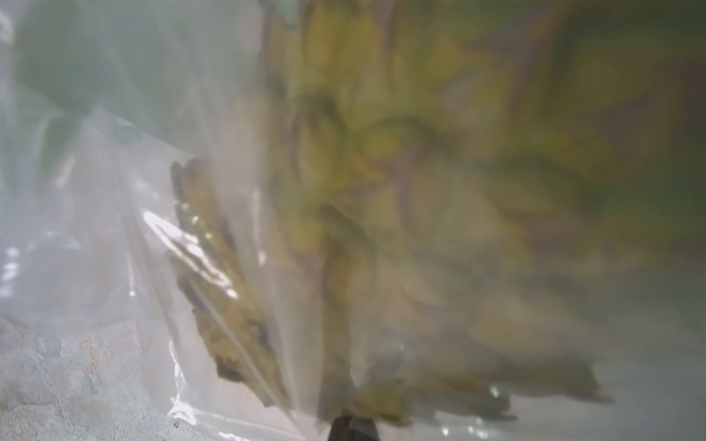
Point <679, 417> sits 0.138 meters from the camera.
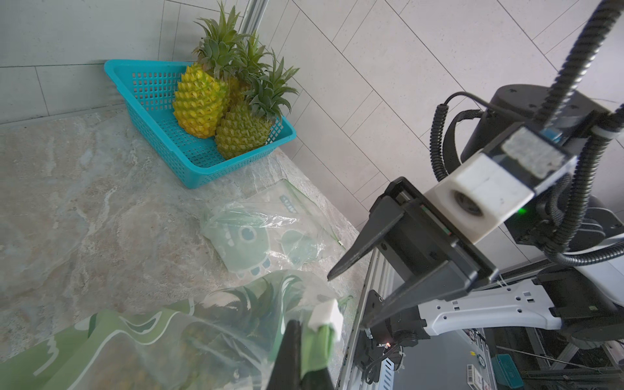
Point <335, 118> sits 0.651 meters from the camera.
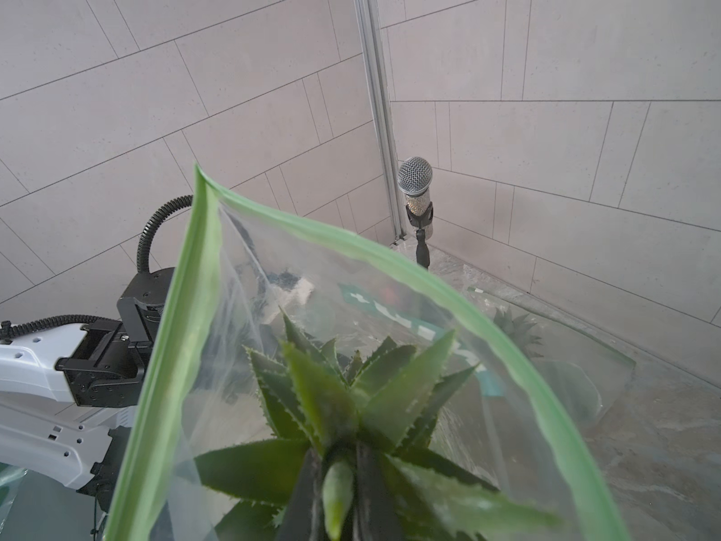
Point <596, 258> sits 0.522 meters from the camera.
